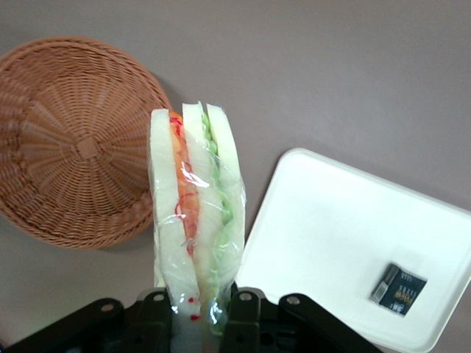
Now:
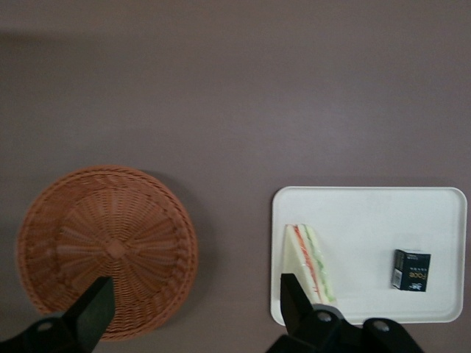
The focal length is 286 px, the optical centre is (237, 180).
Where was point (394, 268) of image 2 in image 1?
[382, 280]
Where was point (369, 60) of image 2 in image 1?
[457, 36]
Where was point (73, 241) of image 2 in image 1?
[43, 122]
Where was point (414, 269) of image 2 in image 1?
[403, 289]
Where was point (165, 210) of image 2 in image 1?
hidden
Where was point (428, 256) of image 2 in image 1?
[424, 283]
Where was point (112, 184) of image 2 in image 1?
[106, 71]
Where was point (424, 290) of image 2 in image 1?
[404, 314]
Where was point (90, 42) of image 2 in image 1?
out of view
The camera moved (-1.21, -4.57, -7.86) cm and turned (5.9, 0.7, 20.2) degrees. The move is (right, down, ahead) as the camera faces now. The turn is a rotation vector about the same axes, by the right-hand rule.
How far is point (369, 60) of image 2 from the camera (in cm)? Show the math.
In image 1: (457, 36)
Lens distortion: small
Without the rotation = (457, 36) rotated by (-5.9, -0.7, -20.2) degrees = (385, 11)
Disparity in y = 11 − 60 = -49 px
Pixels from centre = 11 − 180 = -169 px
Depth = (focal length × move down − pixels from centre × move ahead) / disparity = (286 × (-4.57) − (-169) × (-7.86)) / (-49) = (-1307.02 − 1328.34) / (-49) = -2635.36 / (-49) = 53.8 cm
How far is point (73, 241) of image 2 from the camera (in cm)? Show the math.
In image 1: (43, 122)
Lens distortion: small
Without the rotation = (43, 122) rotated by (-5.9, -0.7, -20.2) degrees = (35, 222)
Disparity in x = 35 − 73 = -38 px
Pixels from centre = 35 − 237 = -202 px
Depth = (focal length × move right − pixels from centre × move ahead) / disparity = (286 × (-1.21) − (-202) × (-7.86)) / (-38) = (-346.06 − 1587.72) / (-38) = -1933.78 / (-38) = 50.9 cm
